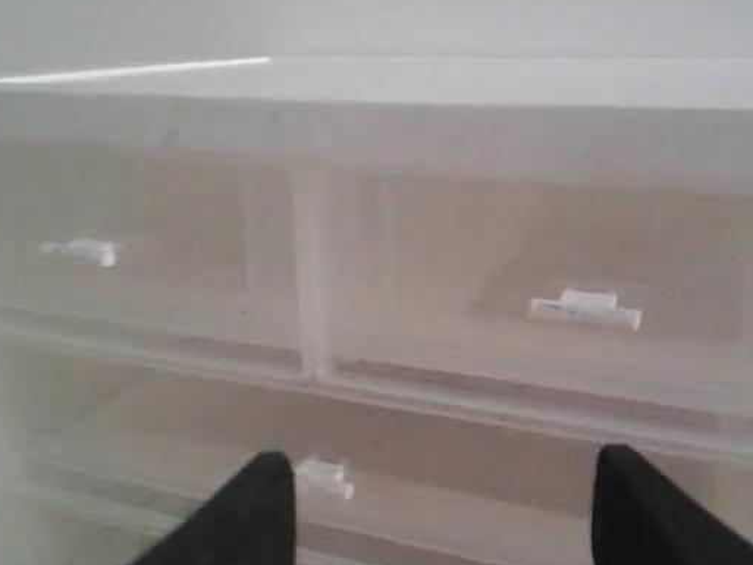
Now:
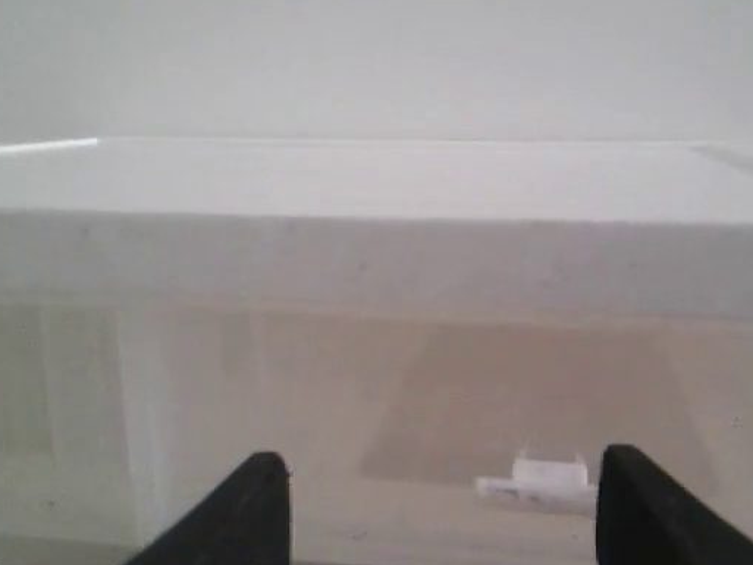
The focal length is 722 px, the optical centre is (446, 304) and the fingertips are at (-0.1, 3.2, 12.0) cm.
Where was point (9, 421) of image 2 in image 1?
[217, 254]
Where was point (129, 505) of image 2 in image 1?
[298, 318]
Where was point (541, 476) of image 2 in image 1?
[581, 299]
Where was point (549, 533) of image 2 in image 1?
[587, 350]
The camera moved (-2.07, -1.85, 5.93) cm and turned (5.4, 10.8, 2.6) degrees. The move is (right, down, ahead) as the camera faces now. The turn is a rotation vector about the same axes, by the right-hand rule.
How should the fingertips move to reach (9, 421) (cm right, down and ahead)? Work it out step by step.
In image 1: (217, 254)
Lens distortion: small
Without the rotation = (217, 254) rotated by (-5.4, -10.8, -2.6) degrees = (55, 336)
Parallax in y = 336 - 421 = -85 px
Pixels from centre = 336 - 304 = 32 px
Depth = (focal length · move down - pixels from centre · move ahead) / parallax = (722 · (-1.85) - 32 · 5.93) / (-85) = (-1335.7 - 189.76) / (-85) = -1525.46 / (-85) = 17.9 cm
Right of the camera = (x - centre x) · depth / focal length = (9 - 446) · 17.9 / 722 = -10.8 cm
Down from the camera = (y - centre y) · depth / focal length = (421 - 304) · 17.9 / 722 = 2.9 cm
From the fingertips = (right, down, depth) - fingertips = (-10.8, 2.9, 17.9) - (-0.1, 3.2, 12.0) = (-10.7, -0.3, 5.9) cm
Would the fingertips close on that exact spot? no
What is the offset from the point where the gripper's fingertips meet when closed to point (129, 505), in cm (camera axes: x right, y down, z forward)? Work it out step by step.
In image 1: (298, 318)
Lens distortion: small
Without the rotation = (298, 318) rotated by (-5.4, -10.8, -2.6) degrees = (149, 400)
Parallax in y = 400 - 505 = -105 px
Pixels from centre = 400 - 304 = 96 px
Depth = (focal length · move down - pixels from centre · move ahead) / parallax = (722 · (-1.85) - 96 · 5.93) / (-105) = (-1335.7 - 569.28) / (-105) = -1904.98 / (-105) = 18.1 cm
Right of the camera = (x - centre x) · depth / focal length = (129 - 446) · 18.1 / 722 = -7.9 cm
Down from the camera = (y - centre y) · depth / focal length = (505 - 304) · 18.1 / 722 = 5.0 cm
From the fingertips = (right, down, depth) - fingertips = (-7.9, 5.0, 18.1) - (-0.1, 3.2, 12.0) = (-7.8, 1.8, 6.1) cm
Would the fingertips close on that exact spot? no
